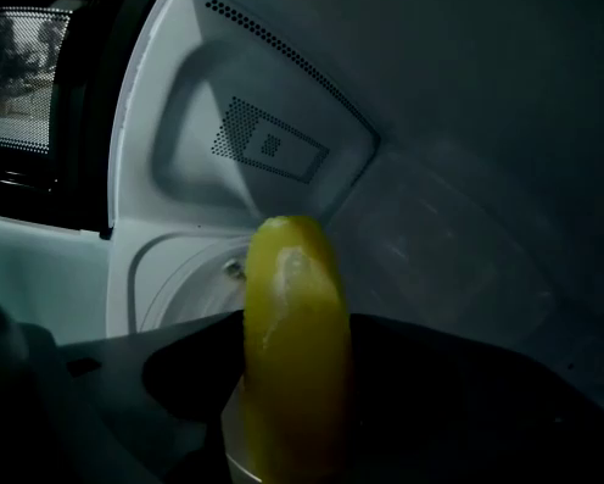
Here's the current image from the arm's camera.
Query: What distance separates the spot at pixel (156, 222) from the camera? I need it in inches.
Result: 5.2
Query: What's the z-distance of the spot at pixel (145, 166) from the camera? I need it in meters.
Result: 0.103
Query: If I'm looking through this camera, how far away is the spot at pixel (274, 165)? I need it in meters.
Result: 0.186
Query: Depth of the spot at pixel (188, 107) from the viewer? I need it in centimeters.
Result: 9.8
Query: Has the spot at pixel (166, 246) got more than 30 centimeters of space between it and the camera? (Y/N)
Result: N
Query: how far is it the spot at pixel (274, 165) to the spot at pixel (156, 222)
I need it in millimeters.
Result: 129
